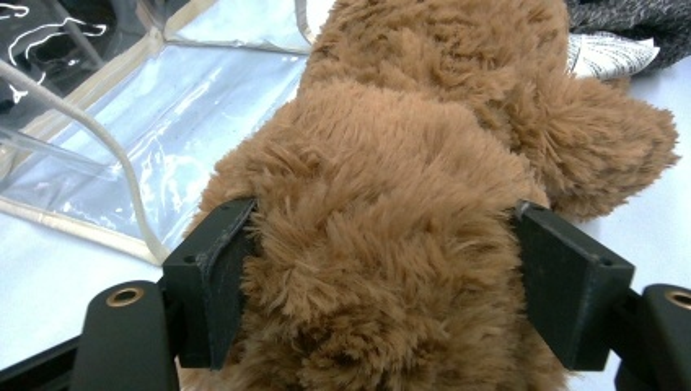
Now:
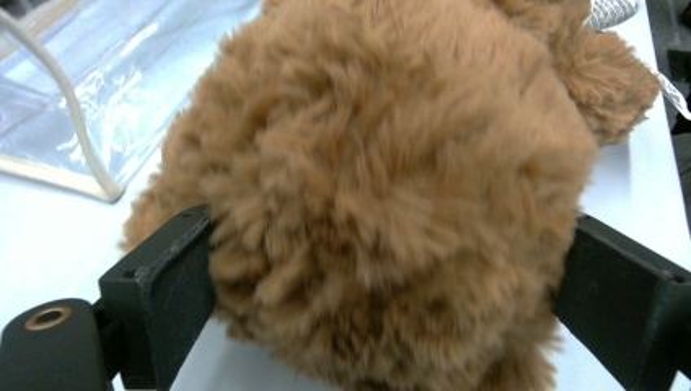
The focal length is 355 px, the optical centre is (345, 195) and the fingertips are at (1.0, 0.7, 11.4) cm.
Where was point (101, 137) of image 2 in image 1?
[152, 200]
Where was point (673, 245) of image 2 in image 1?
out of view
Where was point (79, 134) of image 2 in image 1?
[133, 196]
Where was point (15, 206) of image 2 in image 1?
[74, 267]
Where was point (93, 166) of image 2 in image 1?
[144, 230]
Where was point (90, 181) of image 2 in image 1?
[141, 245]
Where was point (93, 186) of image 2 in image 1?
[144, 249]
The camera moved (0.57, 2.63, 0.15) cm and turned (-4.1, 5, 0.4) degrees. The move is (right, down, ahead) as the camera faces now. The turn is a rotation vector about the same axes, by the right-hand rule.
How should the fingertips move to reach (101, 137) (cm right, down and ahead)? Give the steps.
Same point in image 1: (152, 200)
Lens distortion: small
Without the rotation = (152, 200) rotated by (4.1, -5, -0.4) degrees = (109, 176)
Shift in y = 176 − 137 = 39 px
Pixels from centre = 176 − 195 = -19 px
Depth = (focal length × move down − pixels from centre × move ahead) / shift = (355 × 2.63 − (-19) × 0.15) / 39 = (933.65 − (-2.85)) / 39 = 936.5 / 39 = 24.0 cm
Right of the camera ≈ -16.7 cm
Down from the camera ≈ -4.0 cm
From the fingertips = (right, down, depth) − fingertips = (-16.7, -4.0, 24.0) − (1.0, 0.7, 11.4) = (-17.7, -4.7, 12.6) cm
Would the fingertips close on that exact spot? no
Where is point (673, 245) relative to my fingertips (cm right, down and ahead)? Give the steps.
Same point in image 1: out of view, so can't triangulate
Estimated depth ≈ 17.2 cm
Right of the camera ≈ 16.1 cm
Down from the camera ≈ 2.4 cm
From the fingertips = (right, down, depth) − fingertips = (16.1, 2.4, 17.2) − (1.0, 0.7, 11.4) = (15.1, 1.7, 5.8) cm
Would the fingertips close on that exact spot? no
